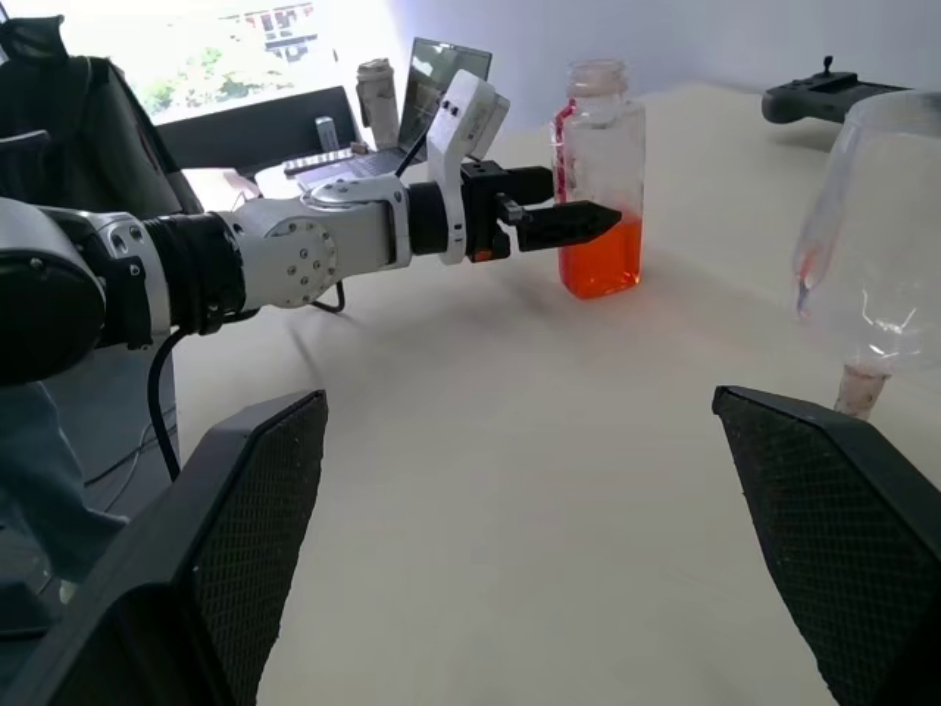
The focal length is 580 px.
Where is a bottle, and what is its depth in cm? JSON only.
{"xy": [599, 140], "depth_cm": 35.0}
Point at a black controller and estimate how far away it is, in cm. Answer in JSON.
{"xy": [828, 94], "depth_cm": 53.8}
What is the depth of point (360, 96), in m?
0.977
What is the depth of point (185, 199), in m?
1.292
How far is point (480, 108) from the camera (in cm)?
33.8
